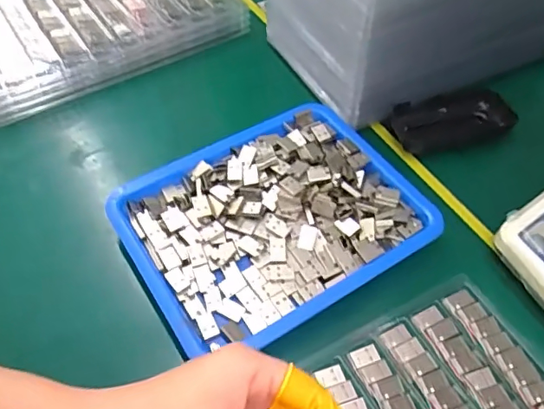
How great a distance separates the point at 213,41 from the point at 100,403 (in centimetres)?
42.1

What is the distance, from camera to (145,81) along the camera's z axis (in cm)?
53.2

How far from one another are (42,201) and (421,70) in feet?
1.15

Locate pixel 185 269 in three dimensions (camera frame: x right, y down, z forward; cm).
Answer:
(-6.3, 4.7, 37.3)

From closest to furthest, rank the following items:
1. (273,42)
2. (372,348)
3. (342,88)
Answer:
(372,348)
(342,88)
(273,42)

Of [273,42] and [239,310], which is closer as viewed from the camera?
[239,310]

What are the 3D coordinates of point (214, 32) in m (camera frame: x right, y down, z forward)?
(-0.063, -0.187, 0.554)

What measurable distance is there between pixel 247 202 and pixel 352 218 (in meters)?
0.08

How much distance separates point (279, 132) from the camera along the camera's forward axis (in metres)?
0.45

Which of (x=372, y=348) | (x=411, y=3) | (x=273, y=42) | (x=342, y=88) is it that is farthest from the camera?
(x=273, y=42)

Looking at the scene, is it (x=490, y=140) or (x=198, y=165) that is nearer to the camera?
(x=198, y=165)

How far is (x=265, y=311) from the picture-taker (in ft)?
1.19

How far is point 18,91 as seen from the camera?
487 mm

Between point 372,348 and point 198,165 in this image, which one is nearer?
point 372,348

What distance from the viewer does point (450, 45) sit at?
1.448ft

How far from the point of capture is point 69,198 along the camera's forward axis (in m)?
0.44

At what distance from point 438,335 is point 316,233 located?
0.373 ft

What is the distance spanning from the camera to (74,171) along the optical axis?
1.489ft

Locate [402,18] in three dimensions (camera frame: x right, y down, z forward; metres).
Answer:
(0.101, -0.144, 0.394)

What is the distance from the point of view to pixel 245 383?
0.24 meters

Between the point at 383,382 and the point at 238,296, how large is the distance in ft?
0.38

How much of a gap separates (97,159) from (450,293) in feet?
1.06

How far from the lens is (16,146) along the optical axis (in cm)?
47.2
